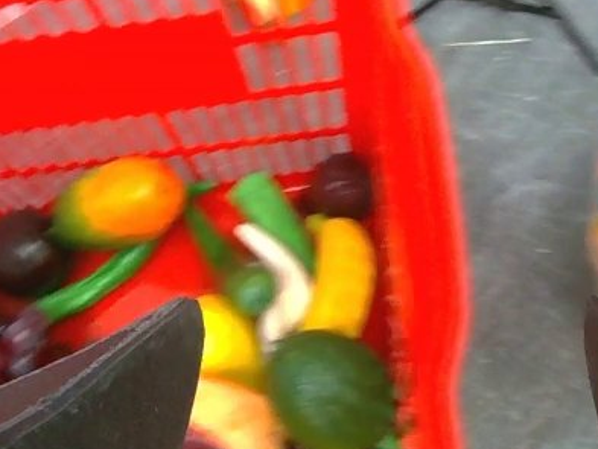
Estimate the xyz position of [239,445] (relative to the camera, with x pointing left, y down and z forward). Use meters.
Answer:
(0.032, 0.124, 0.377)

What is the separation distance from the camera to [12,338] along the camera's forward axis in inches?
17.21

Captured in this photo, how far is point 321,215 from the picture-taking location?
1.544 ft

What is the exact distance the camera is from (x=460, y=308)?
22.0 centimetres

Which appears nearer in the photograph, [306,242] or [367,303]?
[367,303]

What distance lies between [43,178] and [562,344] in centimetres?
38.2

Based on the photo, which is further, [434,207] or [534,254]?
[534,254]

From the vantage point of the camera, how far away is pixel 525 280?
455 mm

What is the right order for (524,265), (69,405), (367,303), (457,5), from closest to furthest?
1. (69,405)
2. (367,303)
3. (524,265)
4. (457,5)

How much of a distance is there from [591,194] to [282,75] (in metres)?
0.247

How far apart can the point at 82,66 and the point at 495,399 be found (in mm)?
330

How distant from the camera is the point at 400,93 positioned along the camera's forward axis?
0.264 m

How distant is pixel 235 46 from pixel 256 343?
0.581ft

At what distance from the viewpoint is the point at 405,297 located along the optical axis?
23.9 centimetres

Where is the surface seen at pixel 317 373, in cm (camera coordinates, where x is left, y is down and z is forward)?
(-1.1, 7.9, 35.2)

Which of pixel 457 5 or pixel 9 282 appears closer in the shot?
pixel 9 282

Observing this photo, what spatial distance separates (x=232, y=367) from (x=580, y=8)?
0.406 metres

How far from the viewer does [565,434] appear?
16.20 inches

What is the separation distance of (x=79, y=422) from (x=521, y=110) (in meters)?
0.473

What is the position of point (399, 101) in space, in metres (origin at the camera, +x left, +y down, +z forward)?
(-0.042, -0.050, 0.267)

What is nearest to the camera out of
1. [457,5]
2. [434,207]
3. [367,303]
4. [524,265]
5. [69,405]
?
[69,405]

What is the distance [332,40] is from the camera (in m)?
0.367

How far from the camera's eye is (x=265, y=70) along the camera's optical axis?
1.297 ft
